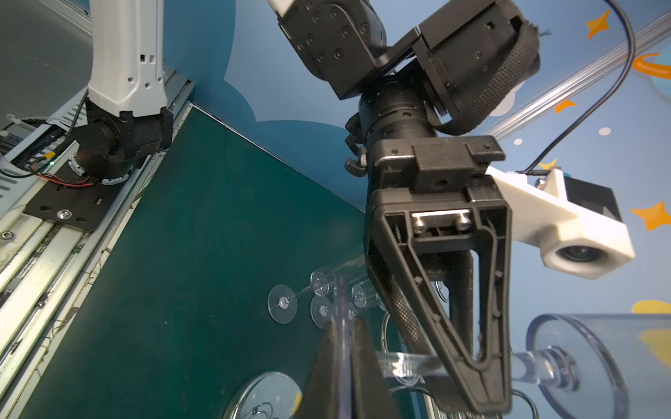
Depth reading at pixel (296, 285) (cm)? A rough figure will do. Answer in a sentence.
=> From the viewpoint of this photo, pixel (296, 285) is 57 cm away.
Where along the depth axis is pixel (108, 251), counting from the camera (cm)? A rough figure will do. Answer in a sentence.
=> Judging by eye, pixel (108, 251) is 36 cm from the camera.
which is nearer, pixel (579, 222) or pixel (238, 199)
Answer in a sentence.
=> Comparing how far pixel (579, 222) and pixel (238, 199) are from the camera, the nearer is pixel (579, 222).
Please tell me the depth of pixel (223, 85) as seen from the camera. (Unit: cm) A rough figure will do. Answer in a sentence.
=> The photo places pixel (223, 85) at a depth of 62 cm.
Would you say pixel (607, 14) or pixel (531, 46) is farther from the camera? Answer in a sentence.
=> Out of pixel (607, 14) and pixel (531, 46), the one further from the camera is pixel (607, 14).
distance from pixel (579, 222) to pixel (238, 199) (cm)? A rough figure will do. Answer in a sentence.
=> The distance separating pixel (579, 222) and pixel (238, 199) is roughly 55 cm.
Distance from pixel (108, 251) to pixel (296, 285) (cm)? A rough figure will do. Answer in a sentence.
=> Going straight from pixel (296, 285) to pixel (108, 251) covers 33 cm.
